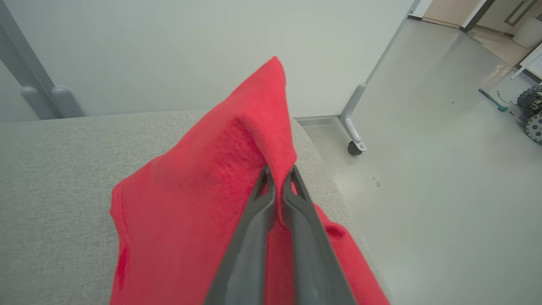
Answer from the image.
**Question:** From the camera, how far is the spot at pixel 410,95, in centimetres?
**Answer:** Estimated at 142.8cm.

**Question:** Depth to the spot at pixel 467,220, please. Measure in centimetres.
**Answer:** 85.5cm from the camera.

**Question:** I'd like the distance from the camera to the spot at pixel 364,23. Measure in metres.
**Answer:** It's 0.600m away.

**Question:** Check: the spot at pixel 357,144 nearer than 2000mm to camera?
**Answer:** yes

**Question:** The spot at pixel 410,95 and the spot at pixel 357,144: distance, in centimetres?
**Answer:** About 79.8cm.

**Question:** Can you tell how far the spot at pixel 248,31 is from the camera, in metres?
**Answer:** Depth: 0.526m.

